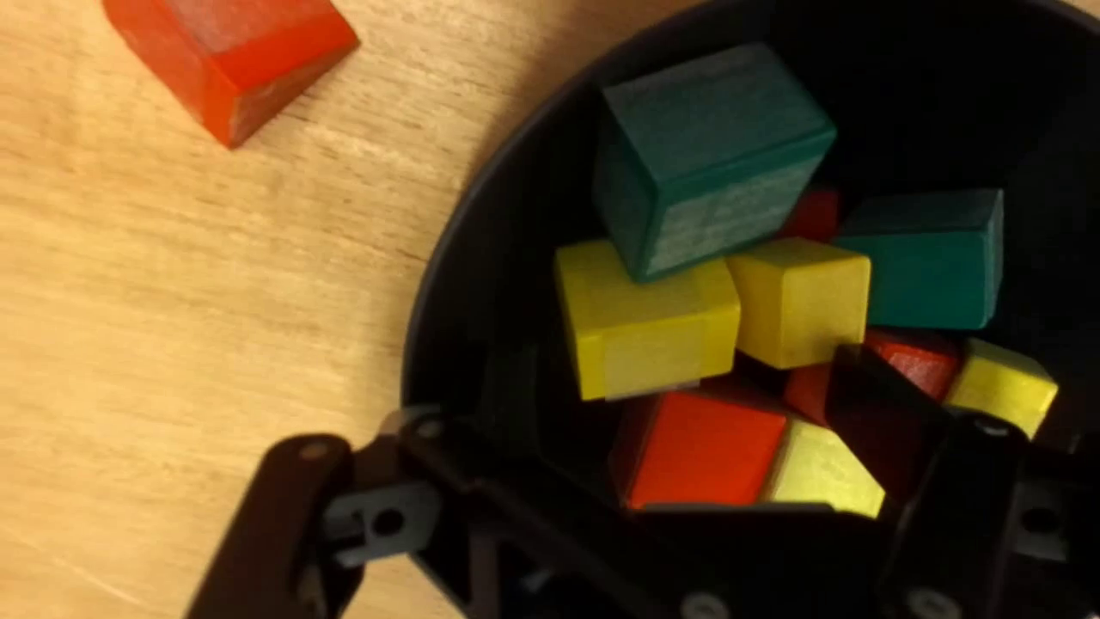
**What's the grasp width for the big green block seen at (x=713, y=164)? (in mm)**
54

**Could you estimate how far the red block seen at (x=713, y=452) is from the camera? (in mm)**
174

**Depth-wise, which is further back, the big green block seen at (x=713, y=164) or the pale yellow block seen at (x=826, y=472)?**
pale yellow block

